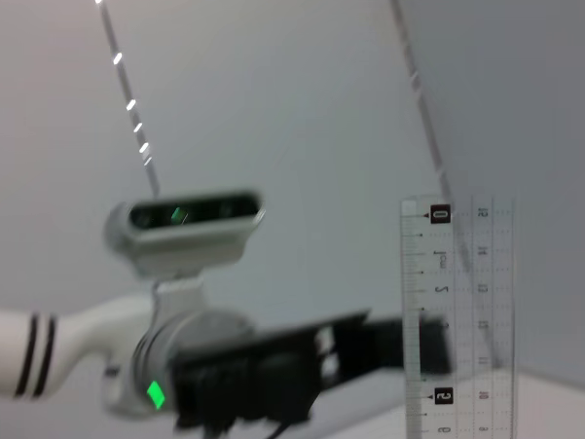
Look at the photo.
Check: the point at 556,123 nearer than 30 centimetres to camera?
No

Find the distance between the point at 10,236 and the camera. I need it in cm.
Depth: 74.2 centimetres.

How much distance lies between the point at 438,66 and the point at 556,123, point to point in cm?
Somewhere around 23.0 centimetres.

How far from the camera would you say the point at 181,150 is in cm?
The point at 181,150 sits about 80.3 centimetres away.

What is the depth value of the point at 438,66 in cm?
About 82.0 centimetres.

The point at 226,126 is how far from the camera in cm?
Close to 81.7 centimetres.

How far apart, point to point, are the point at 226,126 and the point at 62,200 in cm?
Estimated: 23.3 centimetres.

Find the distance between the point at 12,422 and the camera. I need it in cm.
It's 73.5 centimetres away.

